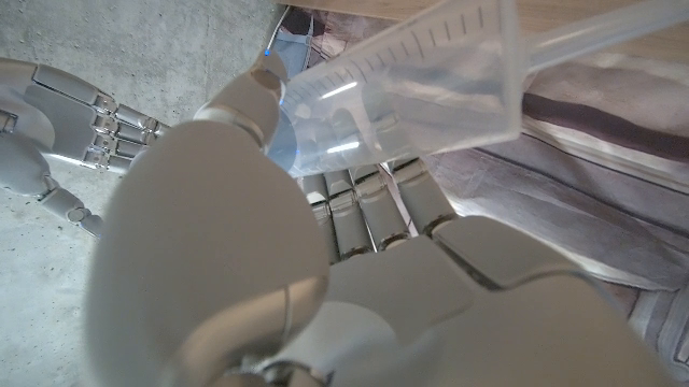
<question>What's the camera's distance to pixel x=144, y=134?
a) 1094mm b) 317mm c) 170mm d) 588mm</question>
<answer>b) 317mm</answer>
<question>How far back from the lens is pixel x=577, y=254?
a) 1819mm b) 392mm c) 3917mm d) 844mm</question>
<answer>b) 392mm</answer>
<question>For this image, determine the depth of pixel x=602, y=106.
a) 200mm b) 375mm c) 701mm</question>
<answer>b) 375mm</answer>
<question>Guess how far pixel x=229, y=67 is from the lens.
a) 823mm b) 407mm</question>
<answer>a) 823mm</answer>
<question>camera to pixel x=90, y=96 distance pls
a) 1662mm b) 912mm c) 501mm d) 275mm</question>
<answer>d) 275mm</answer>
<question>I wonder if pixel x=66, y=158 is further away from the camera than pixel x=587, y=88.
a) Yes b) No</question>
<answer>b) No</answer>
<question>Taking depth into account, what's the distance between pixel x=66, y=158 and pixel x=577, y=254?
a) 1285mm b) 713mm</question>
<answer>b) 713mm</answer>
